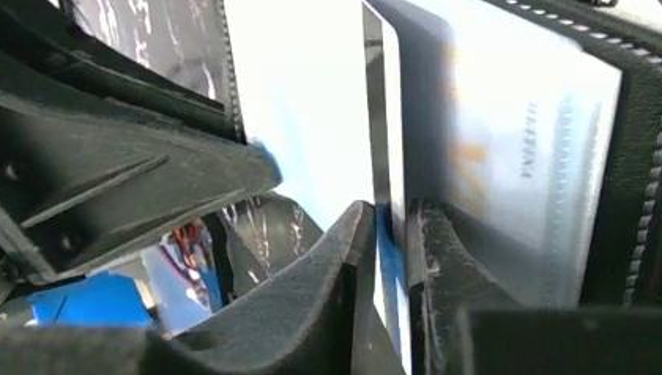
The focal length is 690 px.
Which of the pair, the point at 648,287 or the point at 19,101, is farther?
the point at 19,101

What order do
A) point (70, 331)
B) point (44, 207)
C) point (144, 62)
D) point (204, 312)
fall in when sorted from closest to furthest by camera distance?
point (70, 331)
point (44, 207)
point (144, 62)
point (204, 312)

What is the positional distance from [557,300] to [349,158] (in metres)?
0.068

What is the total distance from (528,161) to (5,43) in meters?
0.181

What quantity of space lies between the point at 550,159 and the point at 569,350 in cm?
8.6

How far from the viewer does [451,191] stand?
14.2 cm

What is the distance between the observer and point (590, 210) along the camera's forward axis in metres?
0.109

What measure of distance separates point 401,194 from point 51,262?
135 mm

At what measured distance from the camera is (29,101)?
209 mm

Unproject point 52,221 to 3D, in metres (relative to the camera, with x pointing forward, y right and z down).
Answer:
(0.234, -0.088, 0.010)

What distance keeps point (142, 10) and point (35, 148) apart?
20.1 centimetres

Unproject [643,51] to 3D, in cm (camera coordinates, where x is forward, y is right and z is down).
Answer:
(9.2, 4.5, -1.9)

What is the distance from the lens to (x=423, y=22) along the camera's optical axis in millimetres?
134

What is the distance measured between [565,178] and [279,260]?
21.7 cm

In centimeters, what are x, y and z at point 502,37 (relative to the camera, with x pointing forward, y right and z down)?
(11.5, 3.0, -2.6)

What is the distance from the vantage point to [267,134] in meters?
0.216

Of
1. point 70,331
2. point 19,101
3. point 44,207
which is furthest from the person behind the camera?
point 44,207

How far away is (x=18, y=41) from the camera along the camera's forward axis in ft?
0.750

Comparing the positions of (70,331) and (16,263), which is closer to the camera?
(70,331)

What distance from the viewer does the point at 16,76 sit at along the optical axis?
21.2cm

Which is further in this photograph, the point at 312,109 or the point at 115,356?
the point at 312,109

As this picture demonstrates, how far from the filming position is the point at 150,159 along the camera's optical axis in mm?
224

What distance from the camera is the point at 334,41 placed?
0.160 m
